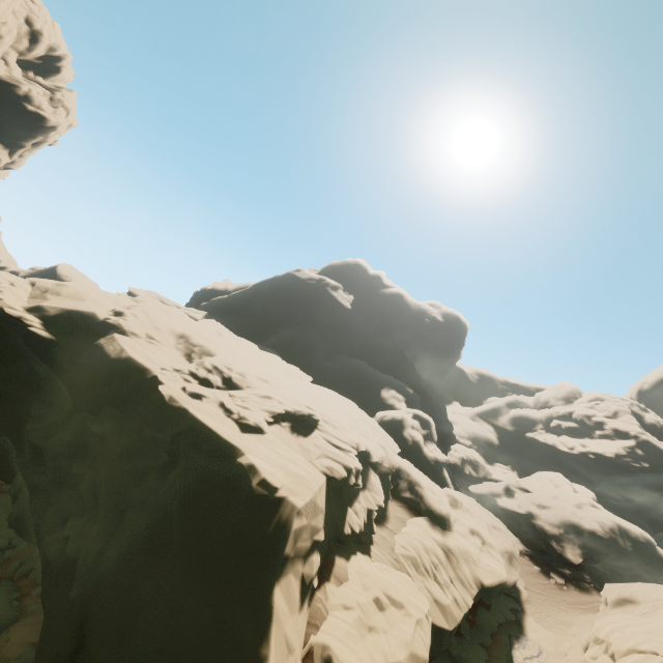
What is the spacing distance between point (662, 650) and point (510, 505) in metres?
24.4

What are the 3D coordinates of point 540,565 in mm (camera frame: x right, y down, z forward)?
(20465, 22902, 32500)

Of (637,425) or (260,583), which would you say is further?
(637,425)

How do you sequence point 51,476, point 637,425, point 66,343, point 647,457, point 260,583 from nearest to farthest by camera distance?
point 260,583
point 51,476
point 66,343
point 647,457
point 637,425

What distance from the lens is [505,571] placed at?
23.7m

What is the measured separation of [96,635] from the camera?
9750mm

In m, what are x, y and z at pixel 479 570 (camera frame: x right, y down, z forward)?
(10.05, 16.25, 22.56)

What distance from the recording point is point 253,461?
45.4ft

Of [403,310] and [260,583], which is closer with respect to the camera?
[260,583]

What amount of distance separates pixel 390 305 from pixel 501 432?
39.0 m

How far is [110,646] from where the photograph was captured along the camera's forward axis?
9516 millimetres

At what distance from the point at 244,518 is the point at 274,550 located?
1556 millimetres

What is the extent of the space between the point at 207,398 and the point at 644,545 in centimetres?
4840

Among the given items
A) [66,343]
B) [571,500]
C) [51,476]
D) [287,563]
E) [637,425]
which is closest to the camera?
[287,563]

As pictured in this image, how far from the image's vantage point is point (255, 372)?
23547 mm

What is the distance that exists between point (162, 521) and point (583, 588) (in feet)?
125

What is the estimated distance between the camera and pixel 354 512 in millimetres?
18375

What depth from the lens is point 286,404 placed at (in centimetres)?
2003

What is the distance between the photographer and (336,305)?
56.3 meters

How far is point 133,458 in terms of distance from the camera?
1473 centimetres

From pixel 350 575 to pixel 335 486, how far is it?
12.6 ft

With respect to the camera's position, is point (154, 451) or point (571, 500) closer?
point (154, 451)

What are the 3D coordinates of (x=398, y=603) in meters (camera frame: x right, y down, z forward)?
(3.11, 12.64, 15.41)
